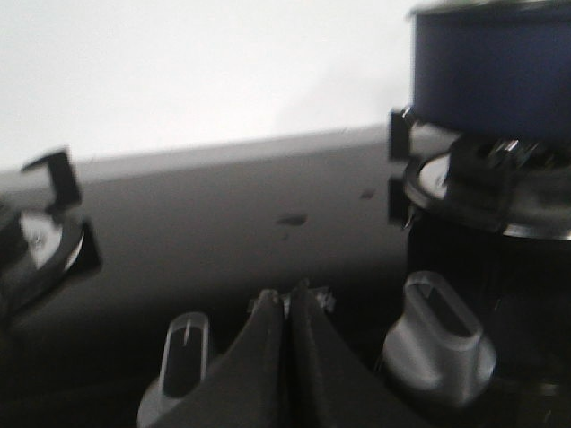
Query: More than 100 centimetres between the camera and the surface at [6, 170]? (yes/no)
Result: no
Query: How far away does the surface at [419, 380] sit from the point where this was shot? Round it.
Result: Looks like 17 centimetres.
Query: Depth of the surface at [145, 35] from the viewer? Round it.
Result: That's 50 centimetres.
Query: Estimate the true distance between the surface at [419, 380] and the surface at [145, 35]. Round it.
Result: That's roughly 47 centimetres.
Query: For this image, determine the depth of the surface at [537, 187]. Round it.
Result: About 31 centimetres.
